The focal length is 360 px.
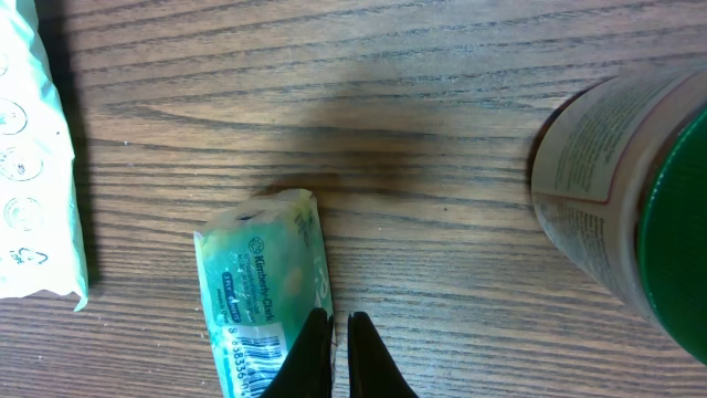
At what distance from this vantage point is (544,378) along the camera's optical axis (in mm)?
143

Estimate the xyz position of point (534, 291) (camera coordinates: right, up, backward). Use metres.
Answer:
(0.070, -0.036, -0.136)

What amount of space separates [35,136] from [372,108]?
0.407 feet

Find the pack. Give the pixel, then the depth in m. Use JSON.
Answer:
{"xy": [260, 289], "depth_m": 0.091}

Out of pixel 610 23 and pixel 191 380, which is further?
pixel 191 380

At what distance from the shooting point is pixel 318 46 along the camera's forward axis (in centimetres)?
12.8

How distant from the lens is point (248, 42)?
13.0 cm

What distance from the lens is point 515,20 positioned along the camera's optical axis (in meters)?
0.118

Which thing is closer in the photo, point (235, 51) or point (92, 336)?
point (235, 51)

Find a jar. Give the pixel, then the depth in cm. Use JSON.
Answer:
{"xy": [630, 189], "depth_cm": 7.0}

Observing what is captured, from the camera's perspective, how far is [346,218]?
14.0 cm

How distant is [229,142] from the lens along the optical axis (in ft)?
0.455

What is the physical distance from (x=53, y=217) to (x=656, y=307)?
18.8 centimetres

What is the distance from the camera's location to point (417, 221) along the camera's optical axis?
0.136 meters

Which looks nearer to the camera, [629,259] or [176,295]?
[629,259]

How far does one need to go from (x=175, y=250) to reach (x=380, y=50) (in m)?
0.116

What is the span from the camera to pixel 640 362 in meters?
0.137

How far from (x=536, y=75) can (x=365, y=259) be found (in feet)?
0.295

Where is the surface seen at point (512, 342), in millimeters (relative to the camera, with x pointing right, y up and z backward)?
(64, -58, -142)
